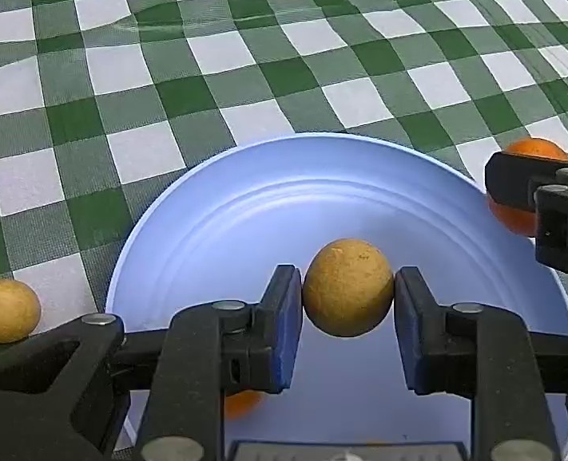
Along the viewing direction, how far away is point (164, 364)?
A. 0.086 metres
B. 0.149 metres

A.

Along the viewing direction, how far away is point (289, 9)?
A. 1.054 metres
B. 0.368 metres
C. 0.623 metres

B.

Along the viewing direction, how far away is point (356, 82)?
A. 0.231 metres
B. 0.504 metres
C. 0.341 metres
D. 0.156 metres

C.

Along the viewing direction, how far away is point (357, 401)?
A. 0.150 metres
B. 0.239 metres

B.

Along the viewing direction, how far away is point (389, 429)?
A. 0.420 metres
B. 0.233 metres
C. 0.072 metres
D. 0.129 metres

B.

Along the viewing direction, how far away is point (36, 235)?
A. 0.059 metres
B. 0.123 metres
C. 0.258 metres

C.

